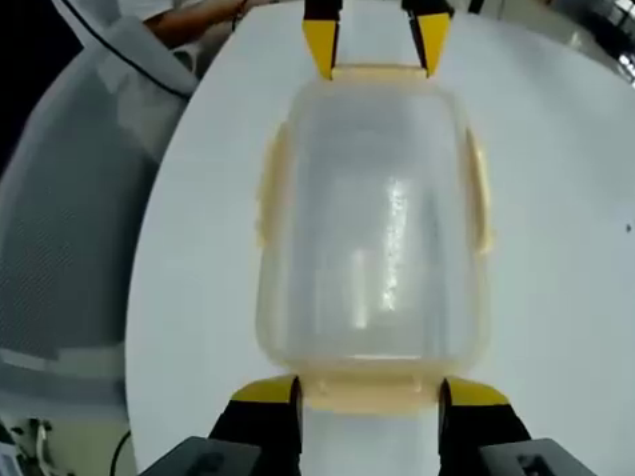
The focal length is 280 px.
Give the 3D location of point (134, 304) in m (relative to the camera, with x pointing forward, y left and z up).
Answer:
(0.231, 0.184, -0.060)

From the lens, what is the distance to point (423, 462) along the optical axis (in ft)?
0.506

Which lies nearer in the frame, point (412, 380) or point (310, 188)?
point (412, 380)

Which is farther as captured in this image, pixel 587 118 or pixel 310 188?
pixel 587 118

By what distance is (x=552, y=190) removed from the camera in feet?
0.728

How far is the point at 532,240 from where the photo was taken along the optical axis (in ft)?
0.674

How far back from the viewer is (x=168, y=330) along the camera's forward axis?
8.57 inches

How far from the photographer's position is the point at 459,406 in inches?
2.95

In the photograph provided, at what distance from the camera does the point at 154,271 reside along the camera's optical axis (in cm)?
24.0

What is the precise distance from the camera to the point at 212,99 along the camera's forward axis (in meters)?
0.318

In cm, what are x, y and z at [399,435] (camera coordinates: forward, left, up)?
(16.6, -5.5, -14.7)

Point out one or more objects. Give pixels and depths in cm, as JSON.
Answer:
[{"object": "container", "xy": [372, 227], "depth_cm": 20.0}]

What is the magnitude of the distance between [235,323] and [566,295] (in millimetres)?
297

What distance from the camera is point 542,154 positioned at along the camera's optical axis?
0.785 ft

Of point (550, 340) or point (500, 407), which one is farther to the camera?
point (550, 340)

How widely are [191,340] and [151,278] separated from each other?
7.6cm

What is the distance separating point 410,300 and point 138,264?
25.6cm

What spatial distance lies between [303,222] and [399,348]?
0.116 metres
